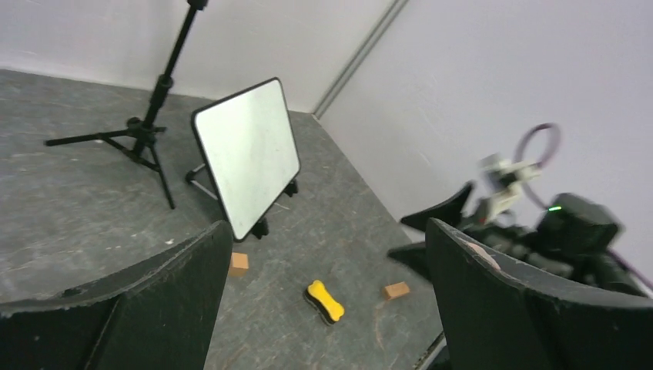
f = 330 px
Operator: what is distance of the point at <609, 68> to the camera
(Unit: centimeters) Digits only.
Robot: 64.5
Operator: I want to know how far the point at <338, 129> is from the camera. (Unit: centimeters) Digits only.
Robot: 106.3
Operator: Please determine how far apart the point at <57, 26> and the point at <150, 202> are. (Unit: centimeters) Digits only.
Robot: 32.3
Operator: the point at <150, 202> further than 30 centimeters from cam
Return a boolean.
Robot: true
